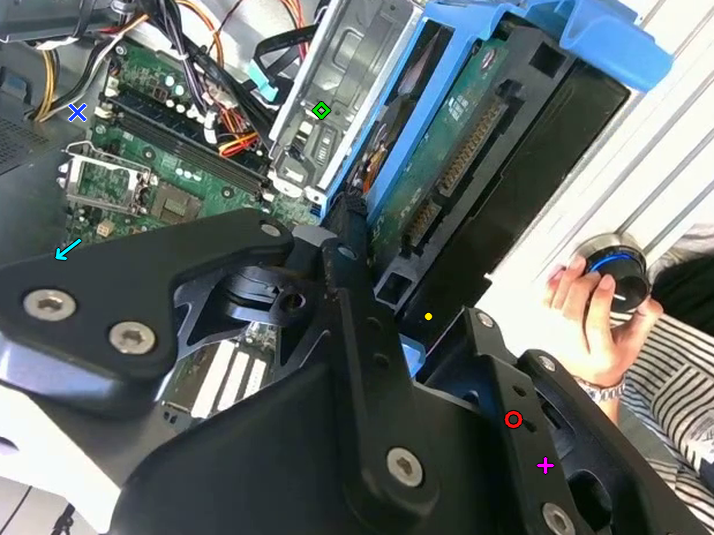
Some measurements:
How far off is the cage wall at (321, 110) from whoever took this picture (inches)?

9.9 inches

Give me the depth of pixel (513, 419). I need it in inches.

3.2 inches

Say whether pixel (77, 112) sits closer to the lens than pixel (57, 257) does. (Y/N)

N

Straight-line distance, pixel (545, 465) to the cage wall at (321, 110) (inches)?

8.6 inches

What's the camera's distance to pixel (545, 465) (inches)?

3.0 inches

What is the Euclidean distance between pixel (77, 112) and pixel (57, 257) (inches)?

16.0 inches

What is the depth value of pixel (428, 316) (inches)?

5.2 inches

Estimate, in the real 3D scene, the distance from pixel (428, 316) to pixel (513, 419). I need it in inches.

2.0 inches

